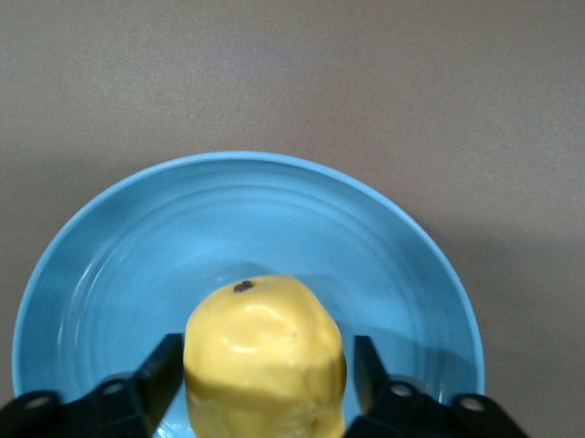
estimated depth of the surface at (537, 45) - 14.6 cm
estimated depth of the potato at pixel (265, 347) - 11.8 cm
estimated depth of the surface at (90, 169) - 16.2 cm
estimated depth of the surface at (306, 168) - 13.9 cm
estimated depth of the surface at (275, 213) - 15.1 cm
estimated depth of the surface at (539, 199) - 15.5 cm
